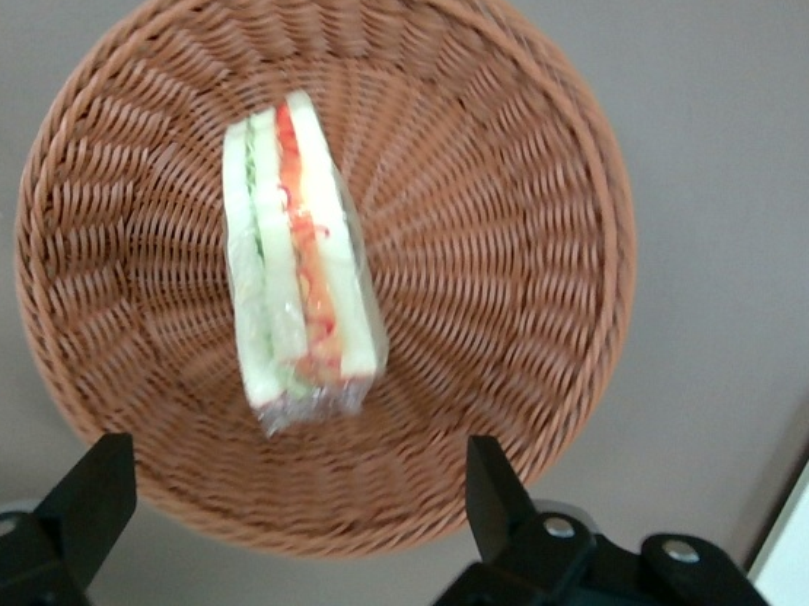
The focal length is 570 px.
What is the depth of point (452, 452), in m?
0.30
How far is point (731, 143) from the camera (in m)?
0.31
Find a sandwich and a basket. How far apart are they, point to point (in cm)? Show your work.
Sandwich: pixel (296, 273), depth ≈ 21.3 cm
Basket: pixel (560, 198), depth ≈ 27.8 cm
Gap across the image ≈ 12.9 cm
Depth gap = 27.8 − 21.3 = 6.5 cm
Distance = √(gap across the image² + depth gap²) = √(12.9² + 6.5²) = 14.4 cm
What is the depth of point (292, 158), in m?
0.24
